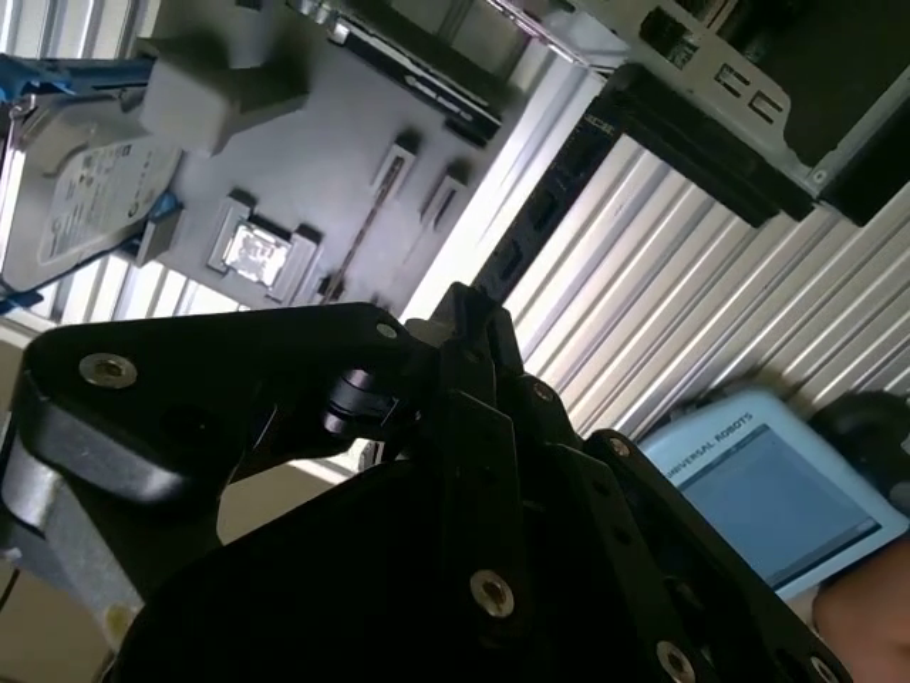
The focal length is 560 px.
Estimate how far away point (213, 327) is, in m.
0.09
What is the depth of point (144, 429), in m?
0.07
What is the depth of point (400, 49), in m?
0.26
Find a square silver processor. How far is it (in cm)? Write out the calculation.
Location: (258, 255)
Opposite edges: (230, 241), (281, 267)
Span in the image = sqrt((281 - 230)**2 + (267 - 241)**2) = 57 px
Real span ~ 3.6 cm
Distance = focal length * real span / span in the image = 560 * 3.6 / 57 = 35.4 cm
